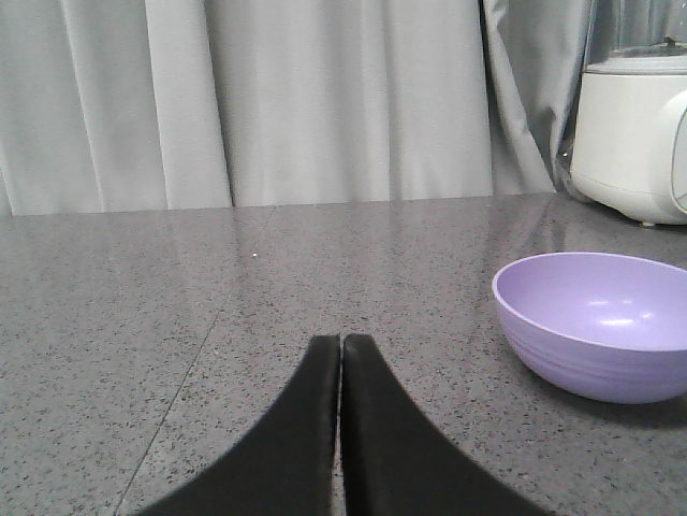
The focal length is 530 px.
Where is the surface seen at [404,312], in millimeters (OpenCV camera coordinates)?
(50, 57, 422)

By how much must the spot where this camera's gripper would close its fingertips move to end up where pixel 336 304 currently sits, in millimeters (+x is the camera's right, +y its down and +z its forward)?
(-5, 23, 321)

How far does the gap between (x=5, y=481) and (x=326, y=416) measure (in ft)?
0.862

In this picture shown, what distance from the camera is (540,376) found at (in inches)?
13.00

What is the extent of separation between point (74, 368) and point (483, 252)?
0.378 meters

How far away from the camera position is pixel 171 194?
762 millimetres

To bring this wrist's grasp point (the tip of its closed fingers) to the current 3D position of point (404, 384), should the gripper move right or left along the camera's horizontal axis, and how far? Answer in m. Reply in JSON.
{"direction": "right", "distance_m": 0.038}

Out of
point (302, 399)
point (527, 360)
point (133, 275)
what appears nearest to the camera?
point (302, 399)

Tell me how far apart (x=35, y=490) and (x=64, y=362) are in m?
0.130

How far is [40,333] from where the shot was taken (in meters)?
0.421

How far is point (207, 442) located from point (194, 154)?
0.521 m

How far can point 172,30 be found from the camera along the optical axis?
0.682 metres

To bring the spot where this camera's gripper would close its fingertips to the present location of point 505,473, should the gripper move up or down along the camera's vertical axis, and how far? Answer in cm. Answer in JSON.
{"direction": "down", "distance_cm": 8.1}

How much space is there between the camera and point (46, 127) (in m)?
0.744

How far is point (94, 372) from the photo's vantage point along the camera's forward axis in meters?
0.361

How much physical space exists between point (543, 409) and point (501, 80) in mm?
512

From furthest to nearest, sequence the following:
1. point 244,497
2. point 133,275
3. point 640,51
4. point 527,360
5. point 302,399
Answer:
1. point 640,51
2. point 133,275
3. point 527,360
4. point 302,399
5. point 244,497

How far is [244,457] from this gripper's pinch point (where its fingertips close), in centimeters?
5.1

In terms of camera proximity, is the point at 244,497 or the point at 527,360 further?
the point at 527,360

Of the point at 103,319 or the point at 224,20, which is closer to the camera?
the point at 103,319

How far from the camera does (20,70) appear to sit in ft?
2.348

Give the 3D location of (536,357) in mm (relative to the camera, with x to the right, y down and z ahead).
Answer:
(109, 65, 298)

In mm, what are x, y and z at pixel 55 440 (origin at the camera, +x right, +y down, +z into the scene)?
(-158, 110, 295)

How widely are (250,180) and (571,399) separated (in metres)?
0.558

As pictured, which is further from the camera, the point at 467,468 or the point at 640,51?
the point at 640,51

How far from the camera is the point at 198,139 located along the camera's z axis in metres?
0.728

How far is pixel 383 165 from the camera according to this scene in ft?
2.462
